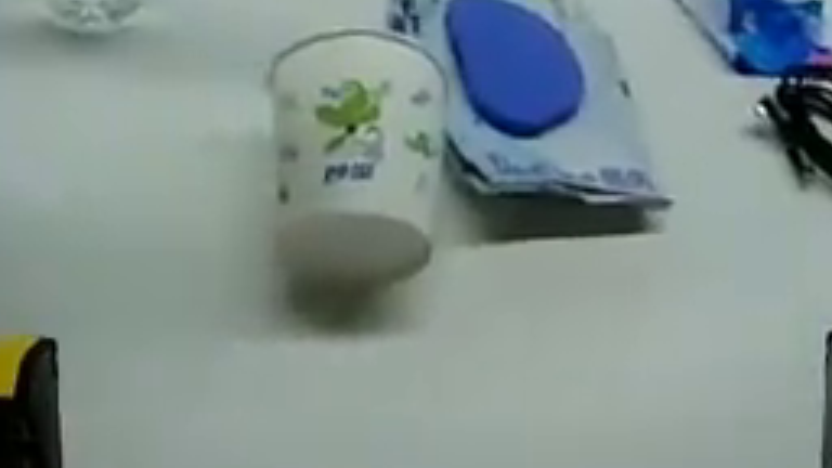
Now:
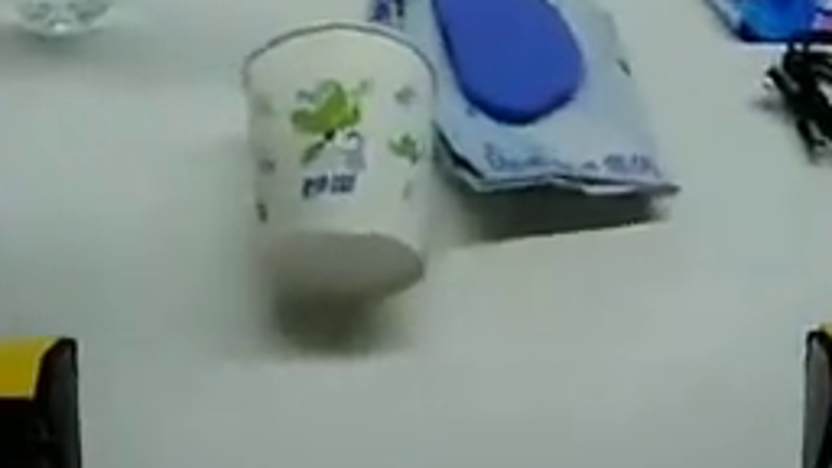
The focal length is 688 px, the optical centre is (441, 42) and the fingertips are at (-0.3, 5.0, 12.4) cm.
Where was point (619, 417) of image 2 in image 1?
[614, 409]
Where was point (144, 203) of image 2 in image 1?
[166, 188]
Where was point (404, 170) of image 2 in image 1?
[418, 164]
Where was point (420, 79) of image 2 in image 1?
[435, 85]
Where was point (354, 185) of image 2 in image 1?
[372, 173]
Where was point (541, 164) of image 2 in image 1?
[543, 171]
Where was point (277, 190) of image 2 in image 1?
[300, 176]
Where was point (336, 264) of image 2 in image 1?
[349, 247]
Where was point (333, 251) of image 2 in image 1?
[348, 233]
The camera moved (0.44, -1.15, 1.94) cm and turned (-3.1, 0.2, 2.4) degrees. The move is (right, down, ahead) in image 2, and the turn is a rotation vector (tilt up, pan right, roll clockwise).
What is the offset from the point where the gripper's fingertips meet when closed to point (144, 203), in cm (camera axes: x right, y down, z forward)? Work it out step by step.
In image 1: (166, 188)
Lens distortion: noticeable, but triangulation still works here
Corrected for the turn = (166, 188) rotated by (3.1, -0.2, -2.4) degrees = (172, 161)
Shift in y = 161 − 203 = -42 px
Pixels from centre = 161 − 42 = 119 px
Depth = (focal length × move down − pixels from centre × move ahead) ÷ shift = (688 × (-1.15) − 119 × 1.94) ÷ (-42) = (-791.2 − 230.86) ÷ (-42) = -1022.06 ÷ (-42) = 24.3 cm
Right of the camera ≈ -11.5 cm
Down from the camera ≈ 6.2 cm
From the fingertips = (right, down, depth) − fingertips = (-11.5, 6.2, 24.3) − (-0.3, 5.0, 12.4) = (-11.2, 1.2, 11.9) cm
Between the fingers? no
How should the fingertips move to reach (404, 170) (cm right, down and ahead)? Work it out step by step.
In image 1: (418, 164)
Lens distortion: small
Corrected for the turn = (418, 164) rotated by (3.1, -0.2, -2.4) degrees = (420, 127)
Shift in y = 127 − 170 = -43 px
Pixels from centre = 127 − 42 = 85 px
Depth = (focal length × move down − pixels from centre × move ahead) ÷ shift = (688 × (-1.15) − 85 × 1.94) ÷ (-43) = (-791.2 − 164.9) ÷ (-43) = -956.1 ÷ (-43) = 22.2 cm
Right of the camera = (x − centre x) × depth ÷ focal length = (404 − 441) × 22.2 ÷ 688 = -1.2 cm
Down from the camera = (y − centre y) × depth ÷ focal length = (170 − 42) × 22.2 ÷ 688 = 4.1 cm
From the fingertips = (right, down, depth) − fingertips = (-1.2, 4.1, 22.2) − (-0.3, 5.0, 12.4) = (-0.9, -0.9, 9.8) cm
Between the fingers? no
